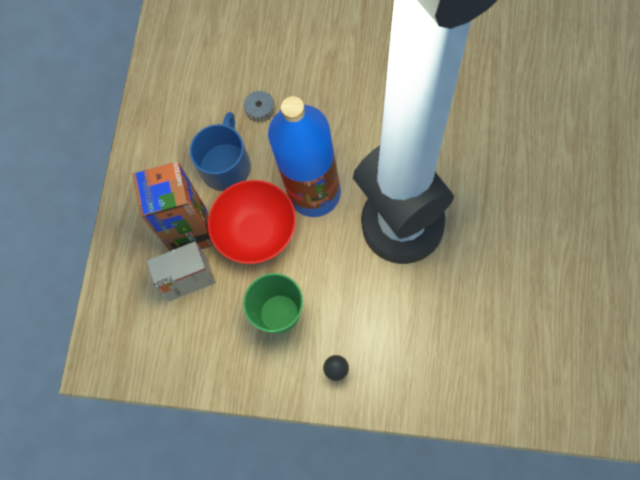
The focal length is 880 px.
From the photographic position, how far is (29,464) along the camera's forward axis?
2.202m

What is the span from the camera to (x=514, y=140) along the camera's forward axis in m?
1.460

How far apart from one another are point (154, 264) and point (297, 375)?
11.02 inches

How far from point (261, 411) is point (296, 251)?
0.262 metres

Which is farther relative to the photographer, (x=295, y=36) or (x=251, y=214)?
(x=295, y=36)

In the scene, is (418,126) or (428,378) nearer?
(418,126)

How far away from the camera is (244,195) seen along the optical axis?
4.748ft

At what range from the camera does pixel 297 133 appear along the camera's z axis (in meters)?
1.197

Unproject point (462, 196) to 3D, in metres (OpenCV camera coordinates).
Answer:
(0.233, -0.071, 1.437)

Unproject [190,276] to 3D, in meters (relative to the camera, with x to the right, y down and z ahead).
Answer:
(-0.199, 0.056, 1.357)

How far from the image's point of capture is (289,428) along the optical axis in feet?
7.129

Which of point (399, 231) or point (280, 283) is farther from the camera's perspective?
point (280, 283)

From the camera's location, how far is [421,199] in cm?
121.2

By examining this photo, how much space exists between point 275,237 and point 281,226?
20 mm

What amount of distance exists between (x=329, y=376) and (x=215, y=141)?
445mm

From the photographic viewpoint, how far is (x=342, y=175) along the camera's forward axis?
4.816 feet

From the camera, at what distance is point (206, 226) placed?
1404 millimetres
